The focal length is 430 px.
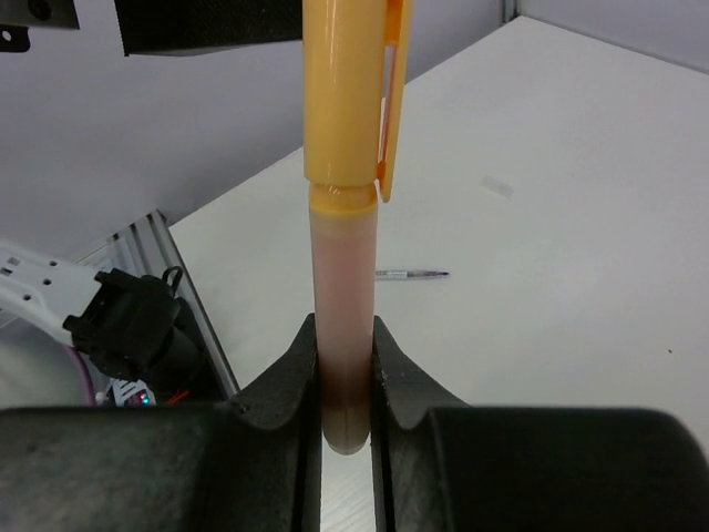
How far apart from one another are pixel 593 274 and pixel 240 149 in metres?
0.55

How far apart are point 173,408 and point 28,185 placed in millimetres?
701

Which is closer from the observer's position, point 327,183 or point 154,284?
point 327,183

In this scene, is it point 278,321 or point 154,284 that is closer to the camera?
point 154,284

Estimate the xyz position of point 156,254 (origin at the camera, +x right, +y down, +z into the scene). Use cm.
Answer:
(-28.4, -1.9, 62.6)

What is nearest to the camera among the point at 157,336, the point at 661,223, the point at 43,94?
the point at 157,336

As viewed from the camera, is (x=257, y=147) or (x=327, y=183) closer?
(x=327, y=183)

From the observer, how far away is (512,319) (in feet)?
1.40

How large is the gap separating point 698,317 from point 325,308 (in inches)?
16.63

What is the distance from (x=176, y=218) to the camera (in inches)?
28.49

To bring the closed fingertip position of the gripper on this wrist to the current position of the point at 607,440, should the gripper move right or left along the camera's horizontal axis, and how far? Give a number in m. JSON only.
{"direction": "right", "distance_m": 0.022}

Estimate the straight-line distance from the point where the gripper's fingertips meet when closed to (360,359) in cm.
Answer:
4.2

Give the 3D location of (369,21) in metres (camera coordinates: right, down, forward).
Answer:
(0.003, -0.040, 0.069)

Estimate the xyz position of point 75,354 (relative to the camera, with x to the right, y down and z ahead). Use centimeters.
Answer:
(-24.7, 7.8, 38.3)

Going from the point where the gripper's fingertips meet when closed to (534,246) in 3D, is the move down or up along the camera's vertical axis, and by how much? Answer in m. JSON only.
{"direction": "up", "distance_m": 0.043}

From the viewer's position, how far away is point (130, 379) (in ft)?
1.30

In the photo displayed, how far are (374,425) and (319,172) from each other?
56mm

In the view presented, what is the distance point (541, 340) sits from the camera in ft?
1.33

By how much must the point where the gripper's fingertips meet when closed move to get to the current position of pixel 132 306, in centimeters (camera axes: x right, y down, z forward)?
(-19.3, 1.4, 23.2)

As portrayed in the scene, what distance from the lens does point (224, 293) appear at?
21.52 inches

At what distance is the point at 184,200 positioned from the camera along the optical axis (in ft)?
2.34

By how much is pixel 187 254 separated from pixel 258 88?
27.7 cm

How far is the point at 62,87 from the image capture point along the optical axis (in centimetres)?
53.4

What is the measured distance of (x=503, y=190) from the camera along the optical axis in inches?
20.78

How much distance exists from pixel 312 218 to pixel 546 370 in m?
0.36

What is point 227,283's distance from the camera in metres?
0.56

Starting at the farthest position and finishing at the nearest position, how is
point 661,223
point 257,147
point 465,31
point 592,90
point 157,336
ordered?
1. point 465,31
2. point 257,147
3. point 592,90
4. point 661,223
5. point 157,336
